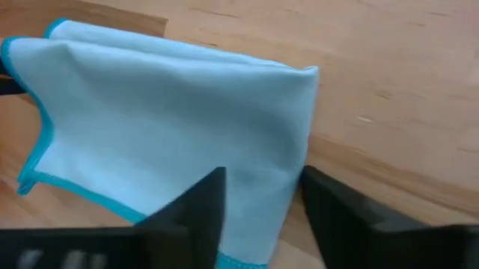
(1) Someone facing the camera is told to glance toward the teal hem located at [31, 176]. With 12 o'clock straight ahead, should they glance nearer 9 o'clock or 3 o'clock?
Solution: 3 o'clock
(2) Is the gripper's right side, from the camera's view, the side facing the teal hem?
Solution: No
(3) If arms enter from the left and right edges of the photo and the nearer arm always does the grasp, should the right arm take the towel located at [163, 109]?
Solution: No
